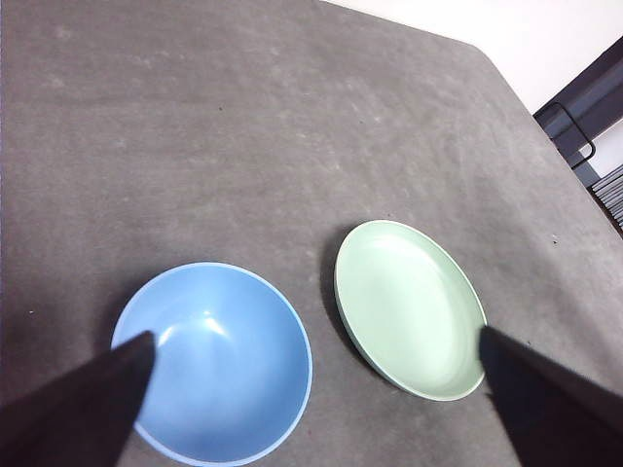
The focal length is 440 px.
Query: Teleop check — nudging the hand 200 millimetres forward, would it still be short of the green plate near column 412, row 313? Return JSON.
Result: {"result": true}
Query: What's the planar correction from the current tool axis to the blue bowl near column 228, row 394, in millimeters? Return JSON. Positive means right and down.
Result: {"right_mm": -69, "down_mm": 158}
Query: How big is the sideways gap from the hand to the green plate, and which way, in millimeters? Return JSON. Use signs: + is right.
Result: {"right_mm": 100}
Query: Can you tell how far the blue bowl is from the camera, in millimeters? Return JSON.
Result: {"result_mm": 332}
